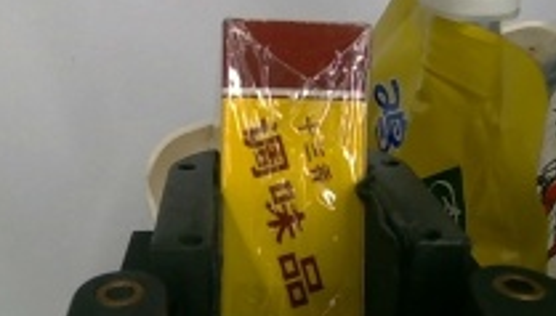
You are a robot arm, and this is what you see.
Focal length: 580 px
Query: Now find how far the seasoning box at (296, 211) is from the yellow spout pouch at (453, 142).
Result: 5.7 cm
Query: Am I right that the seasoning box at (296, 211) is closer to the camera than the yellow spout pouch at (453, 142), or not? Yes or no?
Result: Yes
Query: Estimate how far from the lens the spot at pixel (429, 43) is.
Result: 13.7 cm
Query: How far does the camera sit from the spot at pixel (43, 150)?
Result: 28.7 cm
